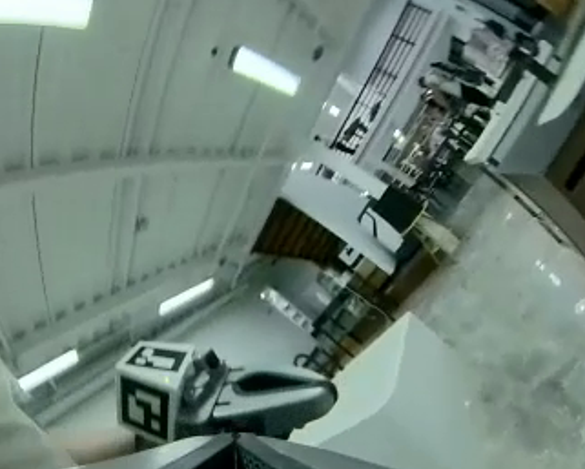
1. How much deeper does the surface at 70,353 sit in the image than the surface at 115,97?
Around 0.47 metres.
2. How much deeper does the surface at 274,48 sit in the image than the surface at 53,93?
Around 1.21 metres.
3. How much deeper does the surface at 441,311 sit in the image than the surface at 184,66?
Around 0.79 metres.
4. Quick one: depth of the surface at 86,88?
Around 1.42 metres.
